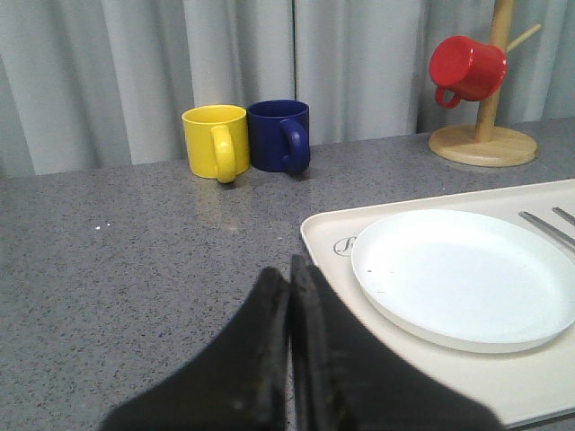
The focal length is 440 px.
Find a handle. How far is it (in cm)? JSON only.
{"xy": [222, 141], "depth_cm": 55.9}
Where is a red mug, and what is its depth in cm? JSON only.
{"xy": [468, 67], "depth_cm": 54.1}
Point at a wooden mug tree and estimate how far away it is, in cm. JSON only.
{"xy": [480, 144], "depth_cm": 65.2}
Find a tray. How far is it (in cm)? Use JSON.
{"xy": [527, 386], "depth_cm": 29.2}
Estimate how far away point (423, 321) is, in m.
0.349
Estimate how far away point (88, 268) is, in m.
0.437
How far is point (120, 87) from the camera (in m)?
0.619
